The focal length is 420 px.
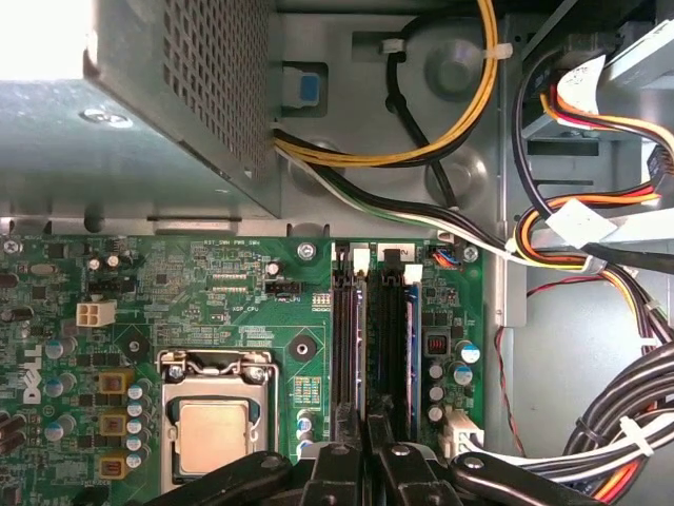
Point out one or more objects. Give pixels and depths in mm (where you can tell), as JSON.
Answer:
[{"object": "processor socket", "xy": [215, 432], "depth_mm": 179}, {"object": "coloured cables", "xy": [567, 257]}, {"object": "motherboard", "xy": [211, 294], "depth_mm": 186}, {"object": "perforated power supply", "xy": [158, 105], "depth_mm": 62}]

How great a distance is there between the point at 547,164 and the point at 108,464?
236mm

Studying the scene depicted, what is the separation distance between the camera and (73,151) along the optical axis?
7.7 cm

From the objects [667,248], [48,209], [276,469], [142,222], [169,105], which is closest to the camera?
[169,105]

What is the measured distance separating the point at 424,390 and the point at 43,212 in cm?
18.1

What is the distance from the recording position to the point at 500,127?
0.636ft

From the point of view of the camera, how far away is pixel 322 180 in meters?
0.18

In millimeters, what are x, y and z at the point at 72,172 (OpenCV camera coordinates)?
(-61, -20, 96)

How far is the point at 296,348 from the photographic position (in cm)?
18.4

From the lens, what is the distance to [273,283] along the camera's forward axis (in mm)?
181

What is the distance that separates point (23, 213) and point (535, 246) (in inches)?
8.66

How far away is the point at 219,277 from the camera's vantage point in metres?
0.19

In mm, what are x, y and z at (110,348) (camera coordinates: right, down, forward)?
(-100, 40, 184)

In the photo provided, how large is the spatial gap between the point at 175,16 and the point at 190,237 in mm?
129

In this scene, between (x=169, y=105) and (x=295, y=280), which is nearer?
(x=169, y=105)

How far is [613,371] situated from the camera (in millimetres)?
199

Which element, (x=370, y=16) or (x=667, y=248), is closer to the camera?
(x=667, y=248)

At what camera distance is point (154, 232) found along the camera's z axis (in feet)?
0.62
